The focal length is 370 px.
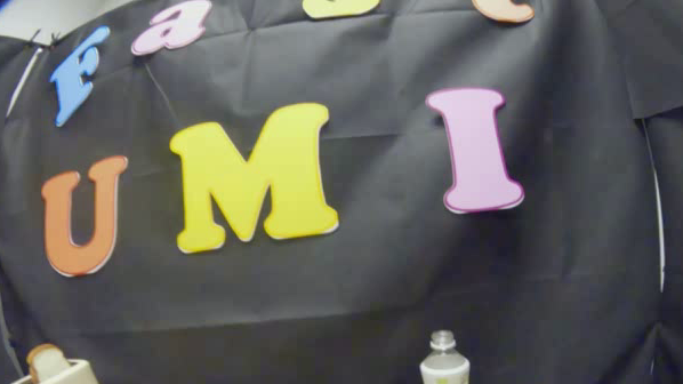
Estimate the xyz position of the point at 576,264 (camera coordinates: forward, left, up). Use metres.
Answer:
(0.627, -0.474, -0.150)

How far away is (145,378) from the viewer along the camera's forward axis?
2.181 feet

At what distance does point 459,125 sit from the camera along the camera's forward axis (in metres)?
0.716

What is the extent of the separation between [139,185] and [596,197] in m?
1.000

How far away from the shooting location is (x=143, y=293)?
2.320 ft

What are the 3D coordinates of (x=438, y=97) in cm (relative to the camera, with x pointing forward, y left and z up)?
(73.7, -18.5, 23.5)

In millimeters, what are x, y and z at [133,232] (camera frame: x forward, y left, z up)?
(736, 481, -63)

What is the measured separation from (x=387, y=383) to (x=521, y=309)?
0.321 meters

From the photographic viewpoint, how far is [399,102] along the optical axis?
2.464ft

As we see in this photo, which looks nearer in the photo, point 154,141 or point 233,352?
point 233,352

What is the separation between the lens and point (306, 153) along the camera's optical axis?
0.743 m

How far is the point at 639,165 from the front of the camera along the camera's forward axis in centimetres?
63.9

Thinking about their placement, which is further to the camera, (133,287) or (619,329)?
(133,287)

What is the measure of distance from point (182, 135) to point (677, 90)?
1.068 meters

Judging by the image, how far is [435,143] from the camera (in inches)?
28.26

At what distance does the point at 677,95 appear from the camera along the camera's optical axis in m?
0.517

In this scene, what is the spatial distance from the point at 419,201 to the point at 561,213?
0.977ft

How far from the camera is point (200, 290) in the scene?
0.700m

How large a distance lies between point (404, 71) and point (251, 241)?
513 mm

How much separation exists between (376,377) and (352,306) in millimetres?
170

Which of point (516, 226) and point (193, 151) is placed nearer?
point (516, 226)
